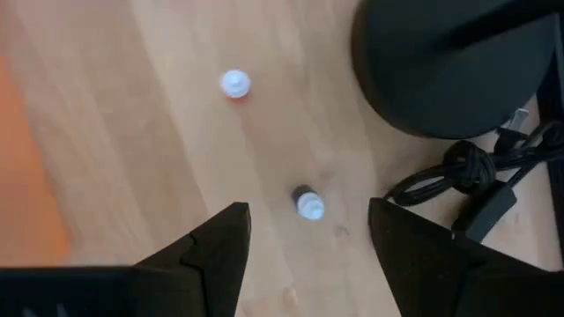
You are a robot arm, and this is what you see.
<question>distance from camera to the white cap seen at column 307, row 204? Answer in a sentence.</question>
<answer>The distance from the camera to the white cap seen at column 307, row 204 is 19.2 cm.</answer>
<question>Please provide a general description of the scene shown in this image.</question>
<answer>The image shows a light wooden surface viewed from above, with two small white-topped objects resting on it and the dark fingers of a gripper at the bottom edge. A black item and a bundle of dark cord occupy the right side. A blurred orange area is visible along the left edge.</answer>
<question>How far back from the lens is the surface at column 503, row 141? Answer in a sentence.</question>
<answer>The camera depth at the surface at column 503, row 141 is 21.1 cm.</answer>
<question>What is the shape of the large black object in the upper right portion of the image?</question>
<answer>Round</answer>
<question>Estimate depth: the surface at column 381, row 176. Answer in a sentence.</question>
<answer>The surface at column 381, row 176 lies at roughly 23.1 cm from the camera.</answer>
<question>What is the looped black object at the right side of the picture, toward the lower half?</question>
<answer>A bundled cord</answer>
